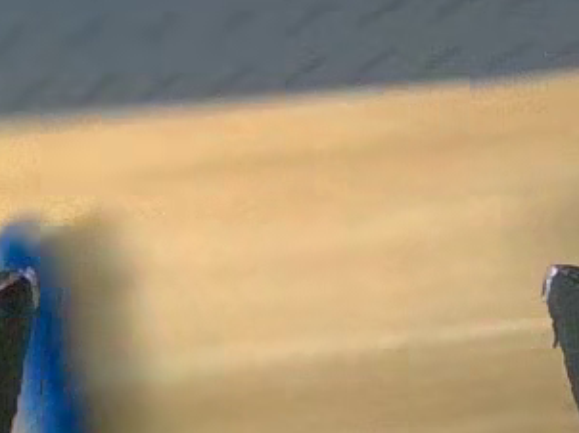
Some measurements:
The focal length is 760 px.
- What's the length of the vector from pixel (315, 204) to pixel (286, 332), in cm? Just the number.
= 4.8
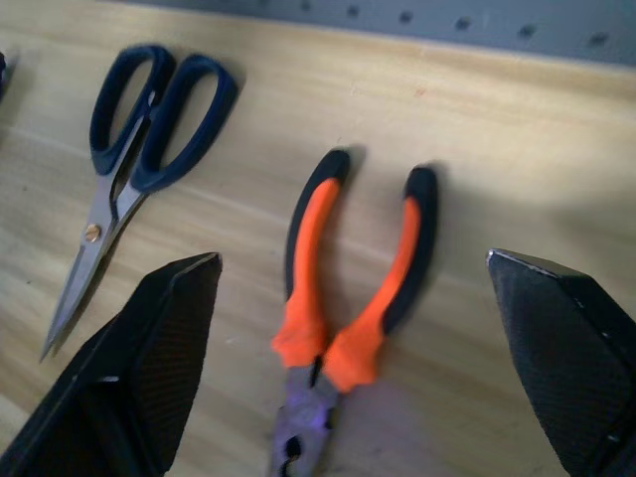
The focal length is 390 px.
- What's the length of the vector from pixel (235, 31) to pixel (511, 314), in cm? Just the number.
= 20.4
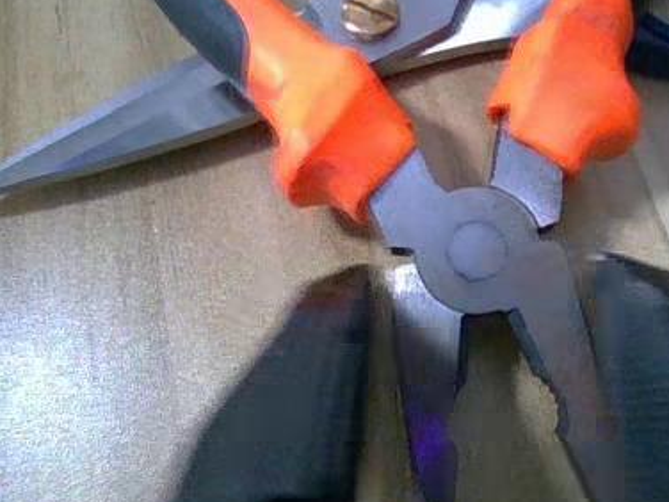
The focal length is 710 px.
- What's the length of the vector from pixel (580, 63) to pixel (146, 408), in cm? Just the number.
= 8.3
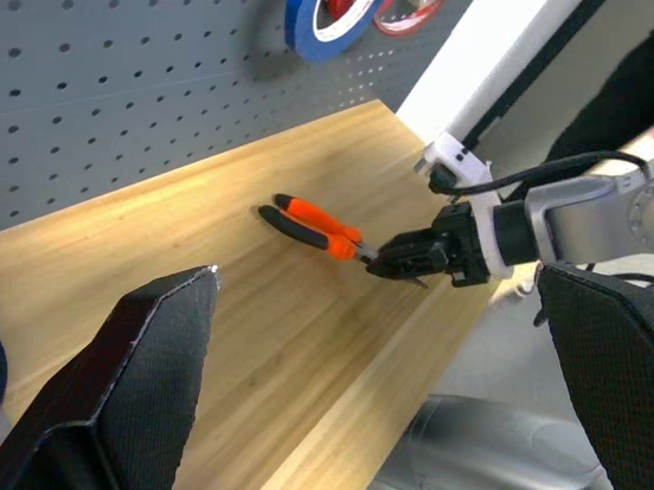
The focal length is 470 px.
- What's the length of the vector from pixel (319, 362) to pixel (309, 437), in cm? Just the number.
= 5.8
